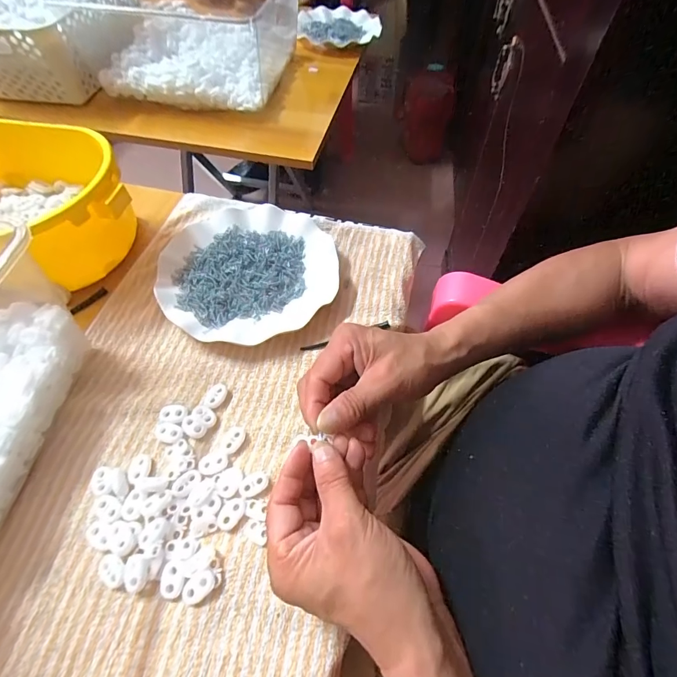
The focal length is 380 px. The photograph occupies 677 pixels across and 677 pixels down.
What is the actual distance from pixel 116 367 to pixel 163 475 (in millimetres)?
119

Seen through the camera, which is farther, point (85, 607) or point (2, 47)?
point (2, 47)

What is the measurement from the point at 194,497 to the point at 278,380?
4.45 inches

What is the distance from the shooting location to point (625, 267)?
0.350 meters

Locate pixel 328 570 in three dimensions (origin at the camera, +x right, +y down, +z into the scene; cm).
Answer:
(-0.5, 13.0, 22.7)

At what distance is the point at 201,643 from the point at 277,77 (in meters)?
0.751

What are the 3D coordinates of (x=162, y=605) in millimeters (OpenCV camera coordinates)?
(-119, 180, 281)

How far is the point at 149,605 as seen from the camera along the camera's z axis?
0.282 m

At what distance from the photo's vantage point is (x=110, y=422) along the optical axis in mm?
346

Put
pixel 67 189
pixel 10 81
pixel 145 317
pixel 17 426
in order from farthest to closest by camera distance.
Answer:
1. pixel 10 81
2. pixel 67 189
3. pixel 145 317
4. pixel 17 426

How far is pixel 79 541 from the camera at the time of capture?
0.302 m

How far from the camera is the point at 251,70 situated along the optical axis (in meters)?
0.609

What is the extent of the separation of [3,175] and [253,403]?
16.06 inches

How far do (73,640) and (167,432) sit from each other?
137 millimetres

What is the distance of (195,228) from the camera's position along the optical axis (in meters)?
0.434

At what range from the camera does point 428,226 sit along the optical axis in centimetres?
146.2

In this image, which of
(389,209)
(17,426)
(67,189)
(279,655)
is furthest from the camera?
(389,209)

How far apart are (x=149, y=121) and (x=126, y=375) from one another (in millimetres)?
450

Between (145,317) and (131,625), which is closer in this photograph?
(131,625)

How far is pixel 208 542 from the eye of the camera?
0.298m

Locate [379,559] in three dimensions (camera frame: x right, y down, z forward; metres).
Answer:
(0.023, 0.120, 0.219)

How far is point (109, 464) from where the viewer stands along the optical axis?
0.329 meters

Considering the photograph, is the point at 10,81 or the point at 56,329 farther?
the point at 10,81
